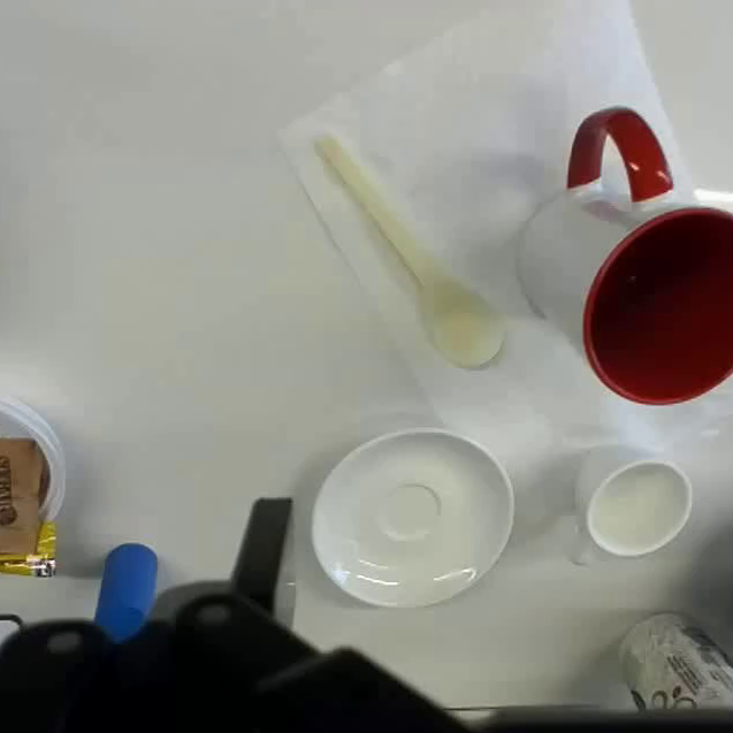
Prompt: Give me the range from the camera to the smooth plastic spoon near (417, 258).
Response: around 44.4 centimetres

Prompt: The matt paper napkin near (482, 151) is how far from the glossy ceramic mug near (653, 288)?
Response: around 11.1 centimetres

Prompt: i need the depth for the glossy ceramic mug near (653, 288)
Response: around 43.0 centimetres

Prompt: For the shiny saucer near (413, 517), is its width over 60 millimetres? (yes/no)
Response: yes

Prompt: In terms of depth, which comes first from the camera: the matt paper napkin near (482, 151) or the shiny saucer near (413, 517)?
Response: the matt paper napkin

